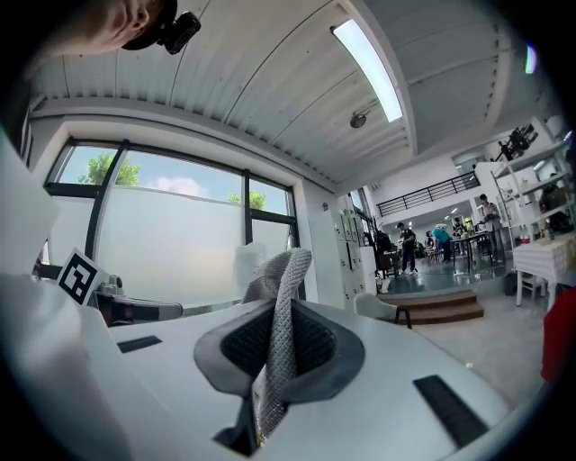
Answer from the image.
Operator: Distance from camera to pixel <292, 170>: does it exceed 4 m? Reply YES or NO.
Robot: NO
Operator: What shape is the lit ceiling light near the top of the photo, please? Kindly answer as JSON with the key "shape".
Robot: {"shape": "rectangular"}
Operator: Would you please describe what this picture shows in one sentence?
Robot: A fisheye view shows a gripper holding a piece of textured fabric over a table in a bright, workshop-like room with large windows, while several people stand around tables in the background.
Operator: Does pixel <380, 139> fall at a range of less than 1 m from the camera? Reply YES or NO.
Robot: NO
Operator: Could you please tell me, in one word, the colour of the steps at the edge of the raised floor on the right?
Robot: Brown
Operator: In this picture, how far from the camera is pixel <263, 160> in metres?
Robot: 1.81
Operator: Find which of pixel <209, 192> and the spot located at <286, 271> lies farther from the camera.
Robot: pixel <209, 192>
